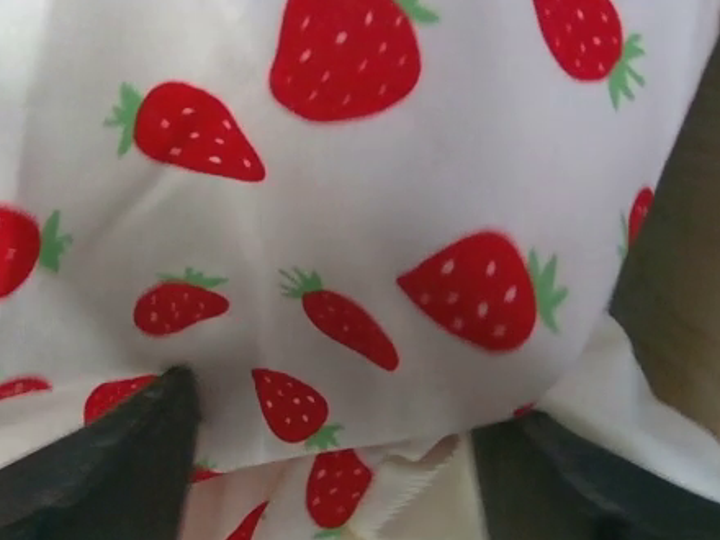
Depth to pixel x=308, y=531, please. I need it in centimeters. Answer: roughly 13.4 cm
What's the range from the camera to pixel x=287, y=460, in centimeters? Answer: roughly 13.3 cm
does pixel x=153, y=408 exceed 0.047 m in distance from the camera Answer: yep
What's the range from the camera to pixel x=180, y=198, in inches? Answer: roughly 4.6 in
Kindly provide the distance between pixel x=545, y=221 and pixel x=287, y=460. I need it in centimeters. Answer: roughly 6.5 cm
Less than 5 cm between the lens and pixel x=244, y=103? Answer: nope
